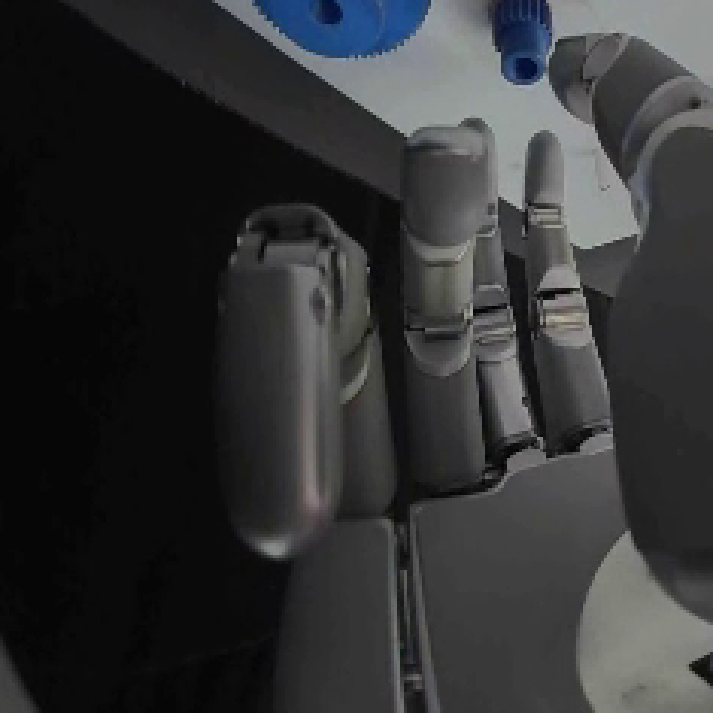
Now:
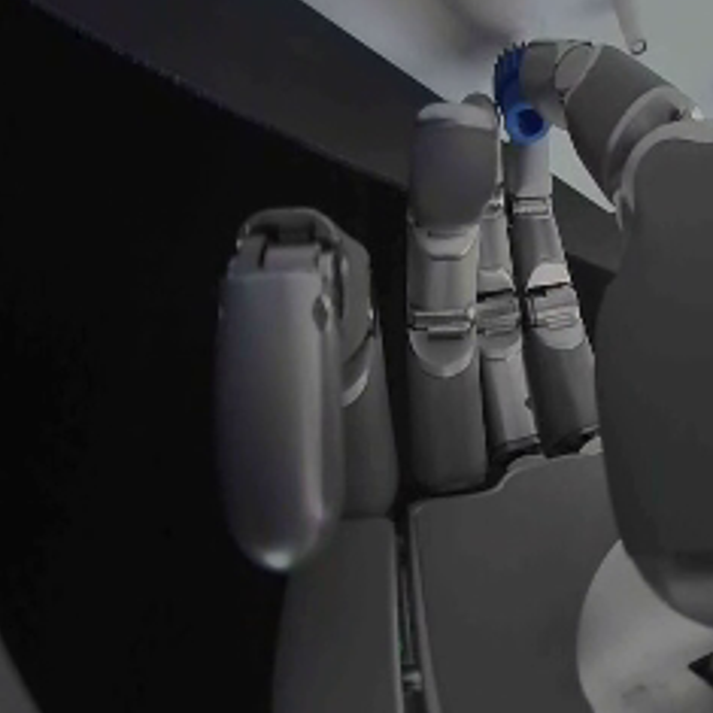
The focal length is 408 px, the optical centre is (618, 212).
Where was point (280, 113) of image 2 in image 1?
[367, 179]
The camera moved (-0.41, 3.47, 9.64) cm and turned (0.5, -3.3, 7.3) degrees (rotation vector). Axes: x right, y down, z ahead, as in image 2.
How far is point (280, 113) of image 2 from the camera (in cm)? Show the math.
In image 1: (367, 179)
Lens distortion: too large to triangulate
Depth: about 12.4 cm
